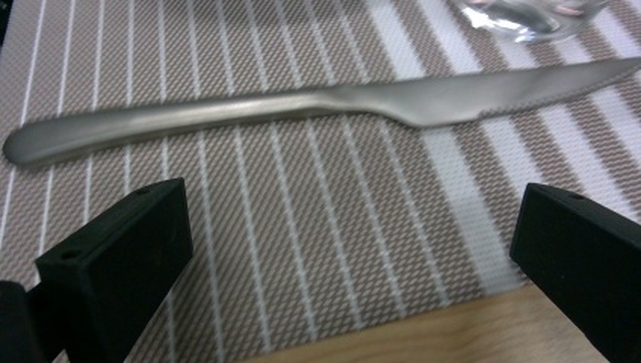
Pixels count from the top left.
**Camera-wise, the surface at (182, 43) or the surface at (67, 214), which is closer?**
the surface at (67, 214)

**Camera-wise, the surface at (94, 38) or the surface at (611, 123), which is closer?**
the surface at (611, 123)

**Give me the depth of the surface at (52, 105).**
approx. 123 millimetres

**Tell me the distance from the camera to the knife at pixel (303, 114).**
approx. 117 millimetres

